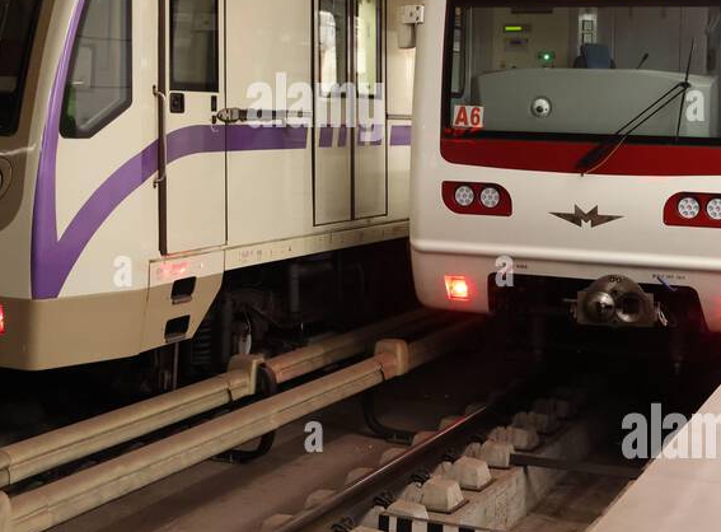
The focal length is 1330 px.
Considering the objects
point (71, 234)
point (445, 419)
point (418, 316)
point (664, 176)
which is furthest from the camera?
point (418, 316)

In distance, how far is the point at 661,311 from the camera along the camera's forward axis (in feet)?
24.1

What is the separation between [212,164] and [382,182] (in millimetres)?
2663

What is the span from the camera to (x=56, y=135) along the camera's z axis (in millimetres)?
5926

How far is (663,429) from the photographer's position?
28.5ft

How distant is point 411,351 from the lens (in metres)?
8.51

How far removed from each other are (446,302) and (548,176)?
1.00 metres

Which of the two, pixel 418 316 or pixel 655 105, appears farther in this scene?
pixel 418 316

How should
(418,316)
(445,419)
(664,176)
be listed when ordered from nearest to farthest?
(664,176) → (445,419) → (418,316)

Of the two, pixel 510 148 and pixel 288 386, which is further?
pixel 288 386

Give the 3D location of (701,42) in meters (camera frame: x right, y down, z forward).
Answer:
(1.84, -1.21, 7.19)

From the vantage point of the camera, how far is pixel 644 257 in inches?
286

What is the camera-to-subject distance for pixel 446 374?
1017cm

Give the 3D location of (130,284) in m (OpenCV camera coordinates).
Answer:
(-1.11, 0.09, 6.44)

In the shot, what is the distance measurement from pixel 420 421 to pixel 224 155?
8.21 feet

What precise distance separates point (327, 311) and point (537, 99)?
2.43m

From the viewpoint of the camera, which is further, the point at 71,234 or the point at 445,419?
the point at 445,419

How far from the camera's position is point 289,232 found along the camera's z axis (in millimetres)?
8098

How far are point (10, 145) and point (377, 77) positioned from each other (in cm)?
396

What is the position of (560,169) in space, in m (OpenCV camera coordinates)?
(1.10, -0.53, 7.39)

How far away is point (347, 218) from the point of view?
896 cm

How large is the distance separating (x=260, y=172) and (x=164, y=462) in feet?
7.36

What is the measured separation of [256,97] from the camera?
7.54 metres
